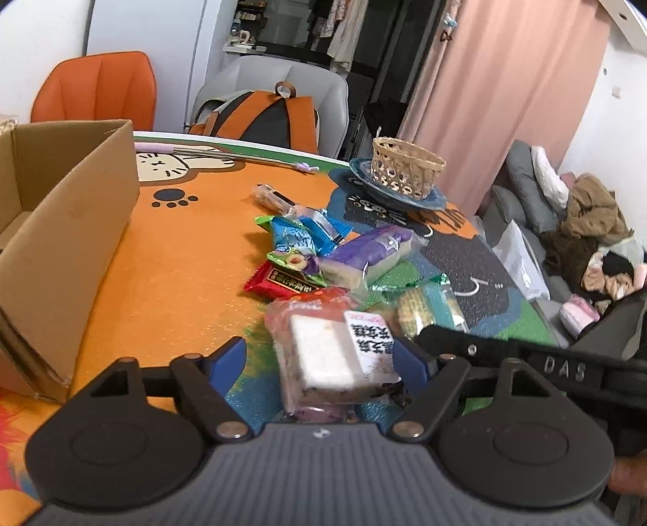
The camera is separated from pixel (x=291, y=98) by 72.4 centimeters.
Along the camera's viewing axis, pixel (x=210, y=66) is 88.0 centimeters out.
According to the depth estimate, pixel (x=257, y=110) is 69.7 centimeters from the camera.
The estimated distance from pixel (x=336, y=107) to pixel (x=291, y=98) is 12.6 centimeters.
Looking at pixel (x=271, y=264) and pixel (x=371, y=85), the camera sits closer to pixel (x=271, y=264).
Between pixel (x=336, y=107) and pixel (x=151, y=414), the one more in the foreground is pixel (x=151, y=414).
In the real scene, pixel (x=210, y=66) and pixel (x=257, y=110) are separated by 46.0 centimeters, point to point.
